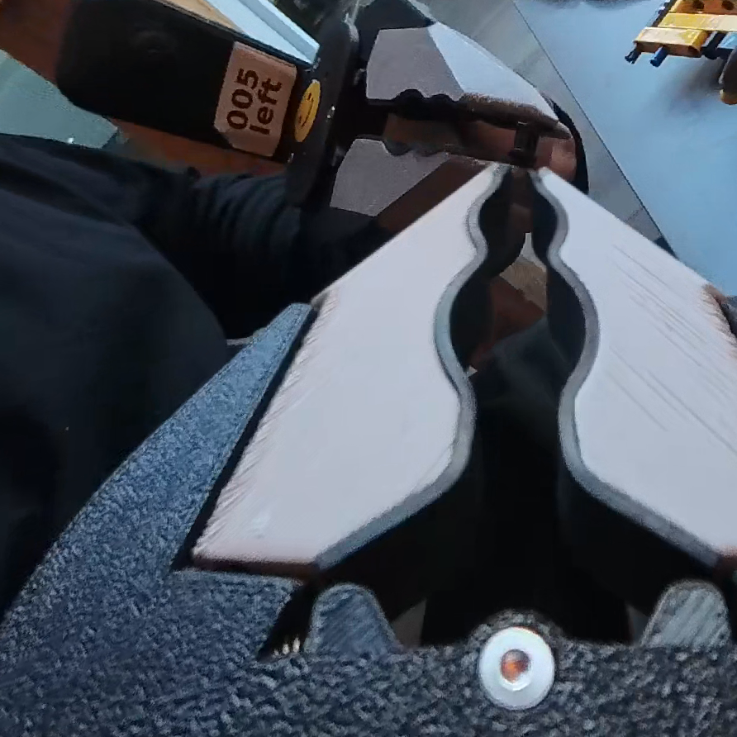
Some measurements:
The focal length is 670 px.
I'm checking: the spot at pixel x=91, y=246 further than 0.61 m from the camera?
no
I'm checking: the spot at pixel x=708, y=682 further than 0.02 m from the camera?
yes
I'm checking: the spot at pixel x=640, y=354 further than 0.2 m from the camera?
no
